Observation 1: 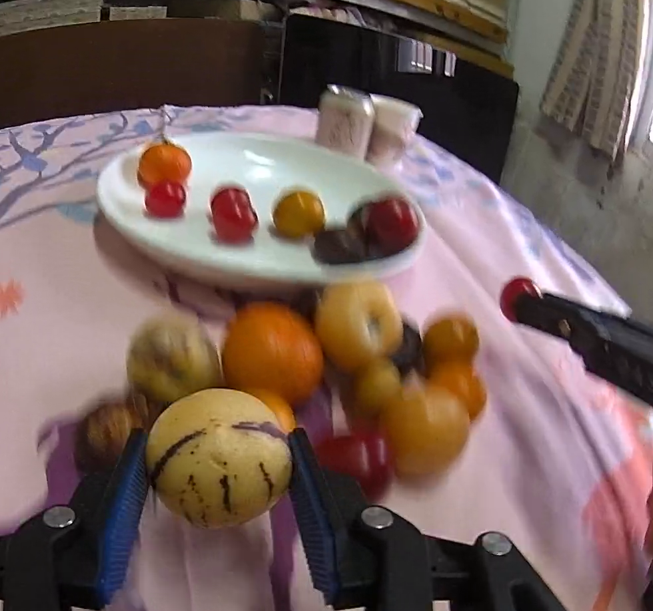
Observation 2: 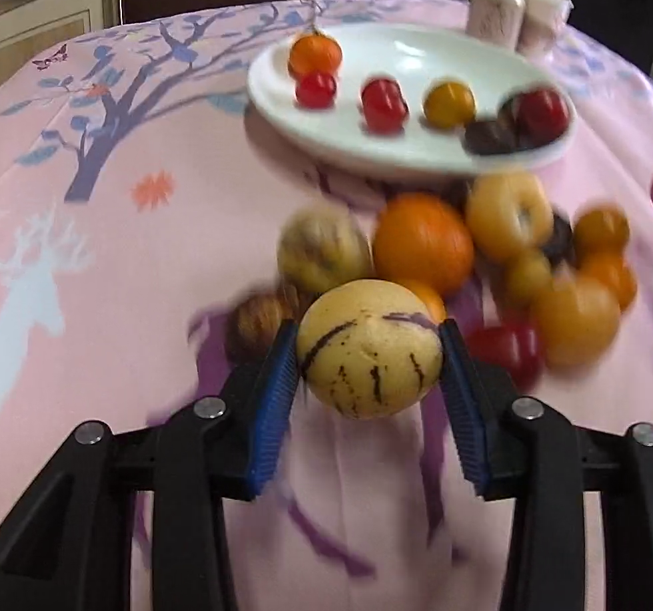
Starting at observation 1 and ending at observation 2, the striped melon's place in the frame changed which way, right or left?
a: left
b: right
b
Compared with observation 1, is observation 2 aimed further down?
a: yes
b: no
a
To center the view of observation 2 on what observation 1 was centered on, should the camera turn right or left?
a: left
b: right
b
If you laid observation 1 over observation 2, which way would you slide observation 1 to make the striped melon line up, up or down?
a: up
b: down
a
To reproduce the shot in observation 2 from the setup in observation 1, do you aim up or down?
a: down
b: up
a
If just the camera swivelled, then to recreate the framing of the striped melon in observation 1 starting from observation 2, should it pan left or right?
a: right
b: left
a
